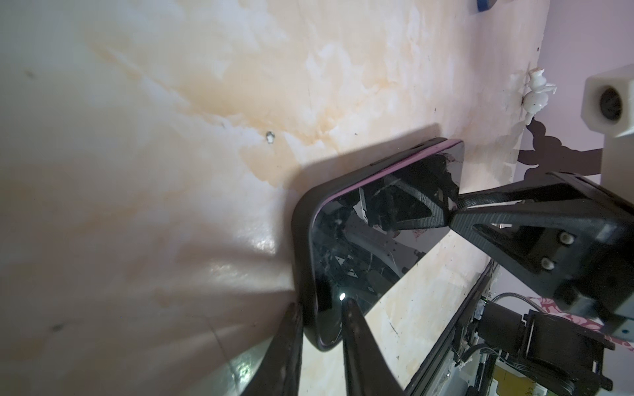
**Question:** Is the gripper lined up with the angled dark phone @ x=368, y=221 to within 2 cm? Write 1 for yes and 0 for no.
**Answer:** 0

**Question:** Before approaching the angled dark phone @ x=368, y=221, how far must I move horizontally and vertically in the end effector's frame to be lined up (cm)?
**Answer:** Move 2.3 cm right and 2.9 cm up.

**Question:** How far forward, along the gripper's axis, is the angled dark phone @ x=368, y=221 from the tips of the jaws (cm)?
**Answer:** Looks like 2.4 cm.

